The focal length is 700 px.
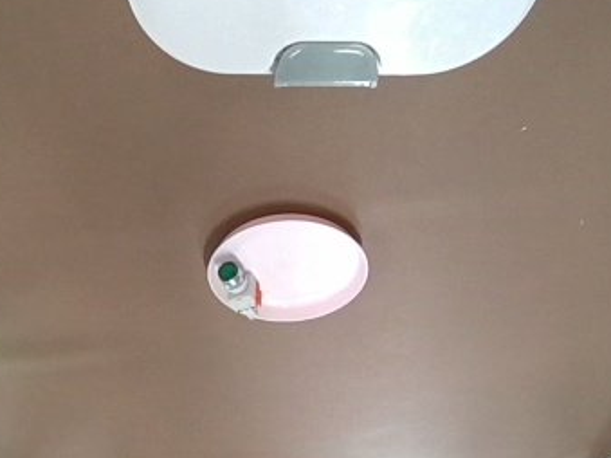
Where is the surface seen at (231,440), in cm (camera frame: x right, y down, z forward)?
(-12.7, 36.4, 116.9)

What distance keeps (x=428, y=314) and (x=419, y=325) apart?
0.028 m

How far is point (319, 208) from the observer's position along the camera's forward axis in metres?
0.762

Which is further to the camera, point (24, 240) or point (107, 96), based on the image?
point (24, 240)

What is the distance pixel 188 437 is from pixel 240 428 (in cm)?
9.5

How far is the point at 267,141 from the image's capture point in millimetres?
689

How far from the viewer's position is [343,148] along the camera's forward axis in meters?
0.702

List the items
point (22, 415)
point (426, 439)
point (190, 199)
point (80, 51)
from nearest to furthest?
point (80, 51) < point (190, 199) < point (22, 415) < point (426, 439)

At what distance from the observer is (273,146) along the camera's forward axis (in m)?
0.695

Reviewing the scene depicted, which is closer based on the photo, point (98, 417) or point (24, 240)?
point (24, 240)

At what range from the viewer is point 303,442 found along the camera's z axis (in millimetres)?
1187

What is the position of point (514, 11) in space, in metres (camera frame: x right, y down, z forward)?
(0.120, -0.124, 0.430)

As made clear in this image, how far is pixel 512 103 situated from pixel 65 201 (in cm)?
45.4

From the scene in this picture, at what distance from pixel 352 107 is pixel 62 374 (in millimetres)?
602

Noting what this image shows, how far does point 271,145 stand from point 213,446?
0.678 meters

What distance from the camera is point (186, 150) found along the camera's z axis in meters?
0.689

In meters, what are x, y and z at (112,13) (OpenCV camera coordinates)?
(-0.159, -0.176, 0.577)

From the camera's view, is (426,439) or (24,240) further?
(426,439)

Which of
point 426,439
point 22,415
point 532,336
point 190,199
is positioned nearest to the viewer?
point 190,199

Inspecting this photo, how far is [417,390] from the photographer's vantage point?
1069mm

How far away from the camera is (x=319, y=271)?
0.828m

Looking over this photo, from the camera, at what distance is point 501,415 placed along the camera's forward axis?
1.142 metres

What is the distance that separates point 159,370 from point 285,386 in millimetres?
192
